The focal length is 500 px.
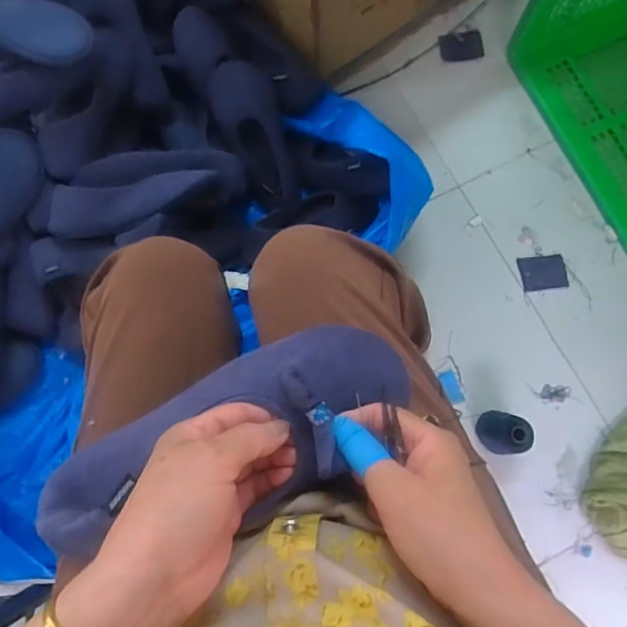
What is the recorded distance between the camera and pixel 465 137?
93.1cm

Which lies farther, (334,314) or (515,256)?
(515,256)

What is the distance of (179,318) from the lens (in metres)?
0.396

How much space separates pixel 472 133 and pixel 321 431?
0.806 meters

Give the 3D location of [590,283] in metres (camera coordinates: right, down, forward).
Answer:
(0.482, -0.053, 0.876)

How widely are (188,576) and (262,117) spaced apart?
0.738 m

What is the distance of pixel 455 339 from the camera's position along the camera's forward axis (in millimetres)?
865

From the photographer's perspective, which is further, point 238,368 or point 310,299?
point 310,299

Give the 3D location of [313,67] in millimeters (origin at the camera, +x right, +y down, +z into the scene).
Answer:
(-1, -430, 875)

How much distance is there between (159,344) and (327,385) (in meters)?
0.151

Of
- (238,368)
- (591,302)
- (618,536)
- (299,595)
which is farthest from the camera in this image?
(591,302)

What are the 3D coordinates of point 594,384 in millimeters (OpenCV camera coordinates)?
(469, 119, 840)

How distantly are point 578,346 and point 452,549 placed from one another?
2.378 feet

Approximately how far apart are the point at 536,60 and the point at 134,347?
3.029 feet

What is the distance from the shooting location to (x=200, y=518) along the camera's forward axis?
0.240m

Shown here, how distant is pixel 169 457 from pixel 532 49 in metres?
0.987

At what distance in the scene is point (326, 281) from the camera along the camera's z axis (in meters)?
0.389

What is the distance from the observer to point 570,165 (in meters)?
0.923

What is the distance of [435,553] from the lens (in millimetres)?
253

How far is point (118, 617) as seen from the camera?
219 millimetres

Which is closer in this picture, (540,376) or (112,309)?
(112,309)

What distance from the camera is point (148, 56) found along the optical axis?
82.4cm

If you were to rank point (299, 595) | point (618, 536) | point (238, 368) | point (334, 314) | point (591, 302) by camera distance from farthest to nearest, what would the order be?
point (591, 302) → point (618, 536) → point (334, 314) → point (238, 368) → point (299, 595)
